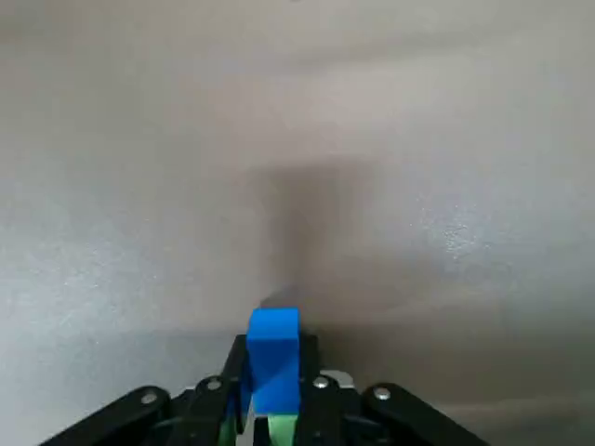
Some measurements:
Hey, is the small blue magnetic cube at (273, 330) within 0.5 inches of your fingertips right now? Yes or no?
no

